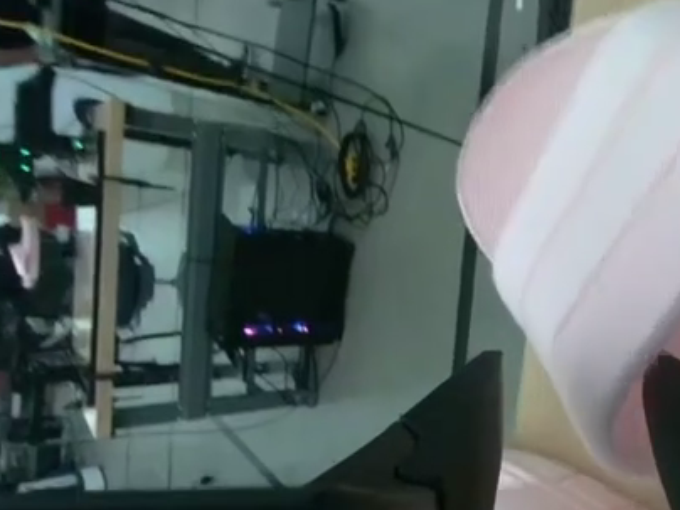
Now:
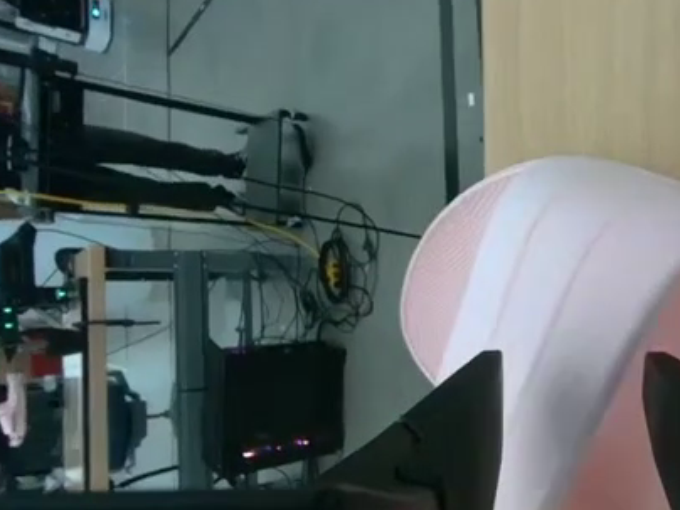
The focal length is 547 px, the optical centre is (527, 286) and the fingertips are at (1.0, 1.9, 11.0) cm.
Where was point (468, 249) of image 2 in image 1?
[553, 105]
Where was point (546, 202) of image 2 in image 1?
[658, 51]
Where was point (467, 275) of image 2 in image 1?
[545, 129]
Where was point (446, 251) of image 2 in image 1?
[524, 103]
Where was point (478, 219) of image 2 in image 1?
[568, 69]
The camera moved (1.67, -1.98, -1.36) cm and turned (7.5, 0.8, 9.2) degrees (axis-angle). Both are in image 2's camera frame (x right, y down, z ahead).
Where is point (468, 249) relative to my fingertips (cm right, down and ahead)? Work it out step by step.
In image 1: (553, 105)
Lens distortion: small
With the camera's turn undone = (553, 105) rotated by (-7.5, -0.8, -9.2) degrees = (522, 180)
Parallax in y = 180 - 249 = -69 px
Pixels from centre = 180 - 286 = -106 px
Depth = (focal length * move down - pixels from centre * move ahead) / parallax = (547 * (-1.98) - (-106) * (-1.36)) / (-69) = (-1083.06 - 144.16) / (-69) = -1227.22 / (-69) = 17.8 cm
Right of the camera = (x - centre x) * depth / focal length = (468 - 527) * 17.8 / 547 = -1.9 cm
Down from the camera = (y - centre y) * depth / focal length = (249 - 286) * 17.8 / 547 = -1.2 cm
From the fingertips = (right, down, depth) - fingertips = (-1.9, -1.2, 17.8) - (1.0, 1.9, 11.0) = (-2.9, -3.1, 6.8) cm
Between the fingers? no
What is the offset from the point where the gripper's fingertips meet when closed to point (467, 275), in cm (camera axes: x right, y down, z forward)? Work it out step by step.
In image 1: (545, 129)
Lens distortion: small
With the camera's turn undone = (545, 129) rotated by (-7.5, -0.8, -9.2) degrees = (518, 204)
Parallax in y = 204 - 275 = -71 px
Pixels from centre = 204 - 286 = -82 px
Depth = (focal length * move down - pixels from centre * move ahead) / parallax = (547 * (-1.98) - (-82) * (-1.36)) / (-71) = (-1083.06 - 111.52) / (-71) = -1194.58 / (-71) = 16.8 cm
Right of the camera = (x - centre x) * depth / focal length = (467 - 527) * 16.8 / 547 = -1.8 cm
Down from the camera = (y - centre y) * depth / focal length = (275 - 286) * 16.8 / 547 = -0.3 cm
From the fingertips = (right, down, depth) - fingertips = (-1.8, -0.3, 16.8) - (1.0, 1.9, 11.0) = (-2.8, -2.2, 5.8) cm
Between the fingers? no
